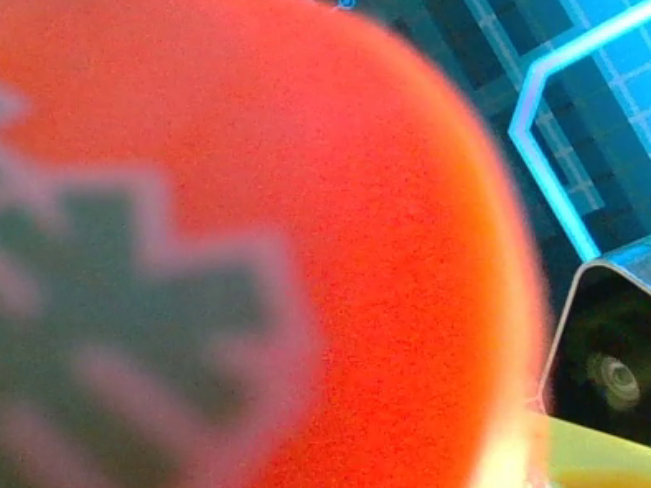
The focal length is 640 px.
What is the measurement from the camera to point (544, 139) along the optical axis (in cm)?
62.8

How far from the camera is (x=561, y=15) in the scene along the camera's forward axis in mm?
584

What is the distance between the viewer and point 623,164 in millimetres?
614

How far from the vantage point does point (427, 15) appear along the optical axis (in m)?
0.620

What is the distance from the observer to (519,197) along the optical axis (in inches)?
25.78

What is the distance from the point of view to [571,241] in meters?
0.653

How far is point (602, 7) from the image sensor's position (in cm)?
57.2

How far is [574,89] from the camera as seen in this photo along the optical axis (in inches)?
23.76

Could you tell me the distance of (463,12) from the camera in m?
0.609
